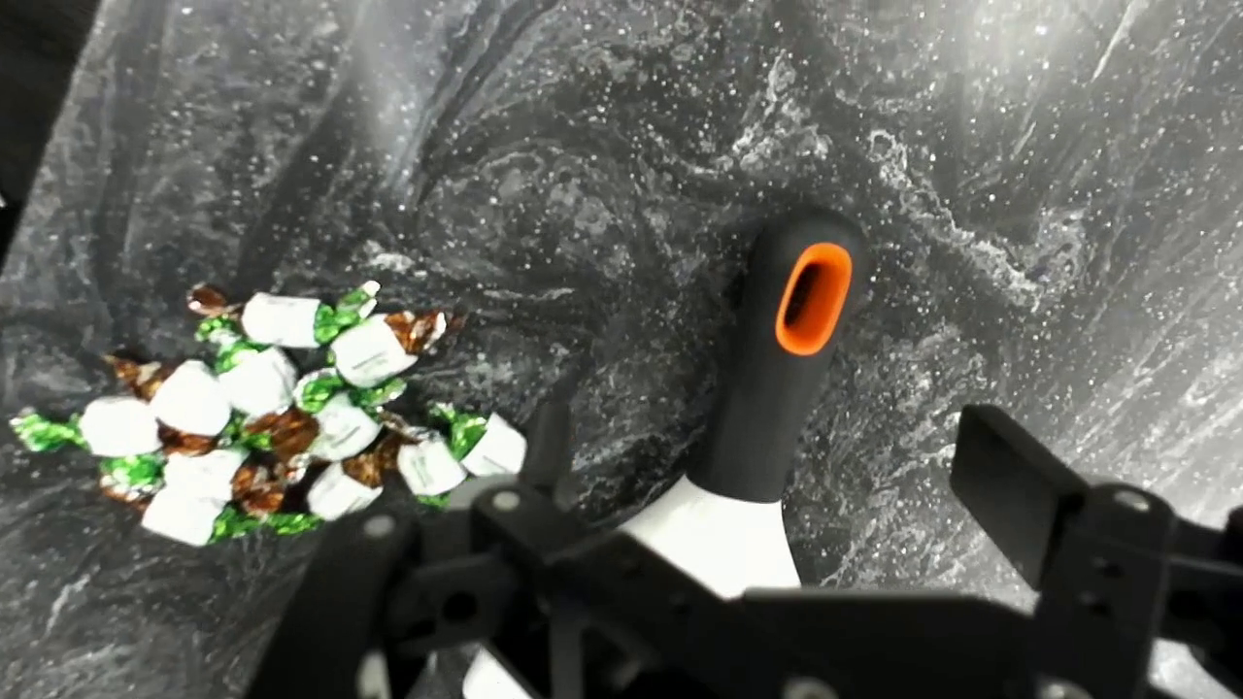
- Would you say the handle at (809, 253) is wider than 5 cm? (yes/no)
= no
